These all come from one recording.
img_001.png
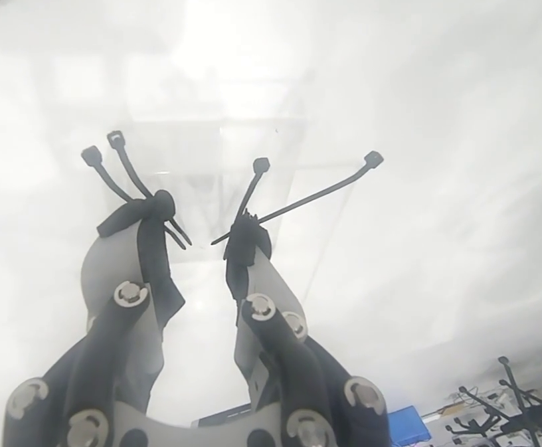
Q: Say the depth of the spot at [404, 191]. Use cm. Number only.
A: 20.1
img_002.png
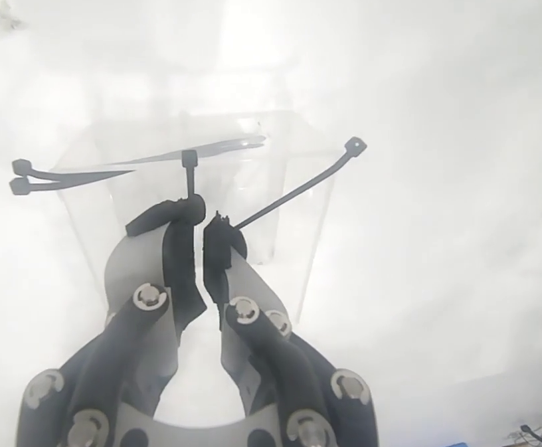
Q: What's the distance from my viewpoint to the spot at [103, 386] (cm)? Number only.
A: 6.0
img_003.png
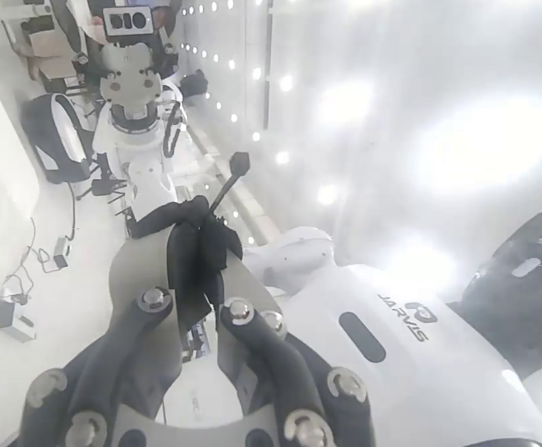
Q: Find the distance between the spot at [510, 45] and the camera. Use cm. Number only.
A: 509.5
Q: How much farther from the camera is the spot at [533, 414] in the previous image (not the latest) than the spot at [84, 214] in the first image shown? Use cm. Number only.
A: 255.4
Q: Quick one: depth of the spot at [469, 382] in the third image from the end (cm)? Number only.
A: 306.9
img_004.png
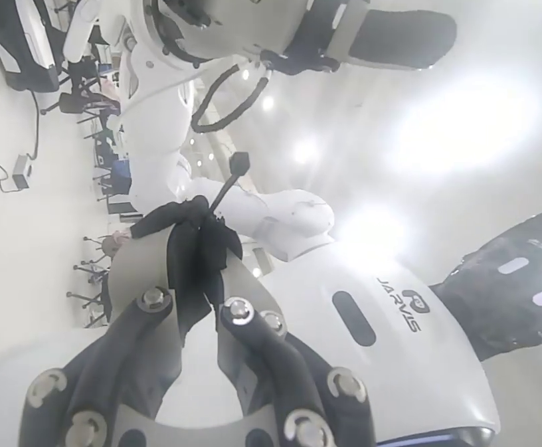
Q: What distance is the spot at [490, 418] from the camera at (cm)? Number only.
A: 38.9
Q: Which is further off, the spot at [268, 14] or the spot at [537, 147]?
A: spot at [537, 147]
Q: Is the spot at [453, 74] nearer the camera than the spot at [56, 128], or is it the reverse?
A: spot at [56, 128]
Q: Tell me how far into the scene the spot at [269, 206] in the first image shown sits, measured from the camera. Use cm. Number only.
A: 17.3
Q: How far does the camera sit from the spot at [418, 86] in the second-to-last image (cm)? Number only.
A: 600.5
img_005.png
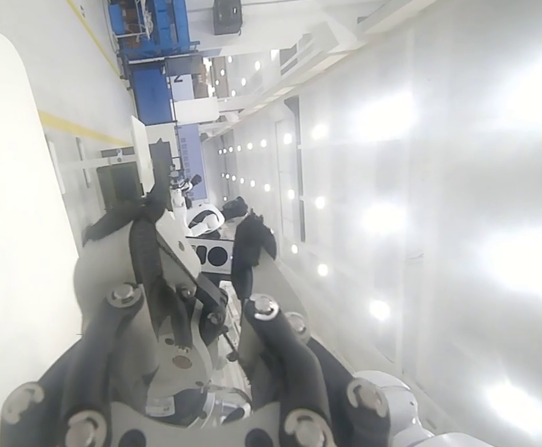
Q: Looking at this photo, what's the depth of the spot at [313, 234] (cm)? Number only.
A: 873.0
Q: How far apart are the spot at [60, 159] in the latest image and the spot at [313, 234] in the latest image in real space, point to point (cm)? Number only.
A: 726.5
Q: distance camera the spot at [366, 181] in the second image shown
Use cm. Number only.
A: 16.6
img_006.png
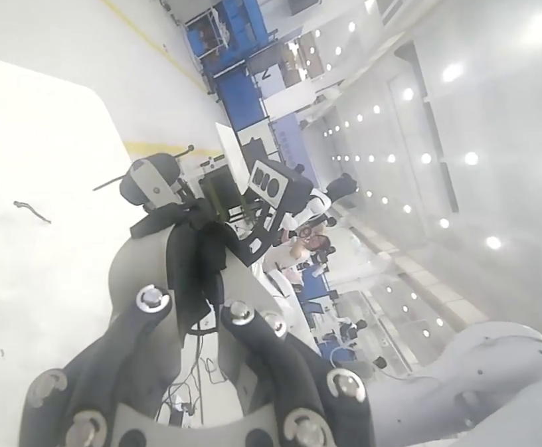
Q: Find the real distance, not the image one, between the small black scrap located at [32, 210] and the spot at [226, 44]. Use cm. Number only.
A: 692.1
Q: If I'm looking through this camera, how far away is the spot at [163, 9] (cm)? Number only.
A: 474.6
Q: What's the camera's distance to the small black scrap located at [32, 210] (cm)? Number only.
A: 36.0
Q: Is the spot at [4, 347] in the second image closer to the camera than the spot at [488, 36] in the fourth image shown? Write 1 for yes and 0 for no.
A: 1
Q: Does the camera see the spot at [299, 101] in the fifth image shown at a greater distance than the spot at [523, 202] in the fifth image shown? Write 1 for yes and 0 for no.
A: 1
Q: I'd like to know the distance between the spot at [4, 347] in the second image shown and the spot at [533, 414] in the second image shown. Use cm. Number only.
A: 353.2
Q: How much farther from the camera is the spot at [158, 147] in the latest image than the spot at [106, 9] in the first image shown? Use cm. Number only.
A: 254.0
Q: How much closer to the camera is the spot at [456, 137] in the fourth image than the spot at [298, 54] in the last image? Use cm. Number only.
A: 216.3
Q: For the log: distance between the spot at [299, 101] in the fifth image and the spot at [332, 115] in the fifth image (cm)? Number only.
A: 130.4
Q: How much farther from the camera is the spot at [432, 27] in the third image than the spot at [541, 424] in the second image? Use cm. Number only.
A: 278.5
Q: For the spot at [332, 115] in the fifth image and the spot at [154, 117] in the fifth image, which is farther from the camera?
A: spot at [332, 115] in the fifth image
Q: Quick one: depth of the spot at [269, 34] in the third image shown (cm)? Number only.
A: 764.0
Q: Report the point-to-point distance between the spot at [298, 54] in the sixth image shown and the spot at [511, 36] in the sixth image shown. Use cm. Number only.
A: 384.2
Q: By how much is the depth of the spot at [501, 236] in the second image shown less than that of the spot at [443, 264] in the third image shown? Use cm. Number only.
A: 631.8
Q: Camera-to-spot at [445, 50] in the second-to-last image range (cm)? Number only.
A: 617.8
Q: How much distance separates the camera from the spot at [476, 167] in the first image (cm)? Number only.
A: 20.6
